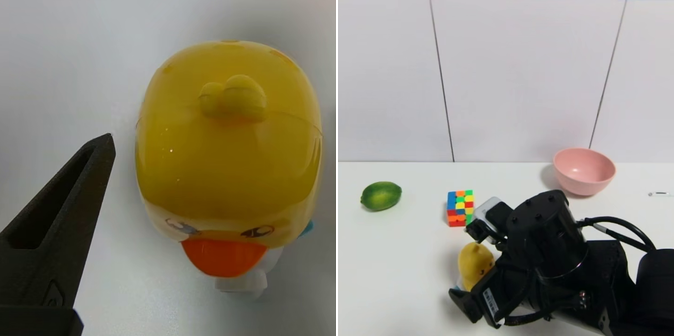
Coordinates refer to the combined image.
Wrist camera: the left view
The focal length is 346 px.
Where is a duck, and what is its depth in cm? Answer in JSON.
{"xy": [228, 151], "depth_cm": 7.0}
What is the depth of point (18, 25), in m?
0.220
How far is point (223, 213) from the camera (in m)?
0.074
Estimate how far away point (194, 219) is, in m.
0.077
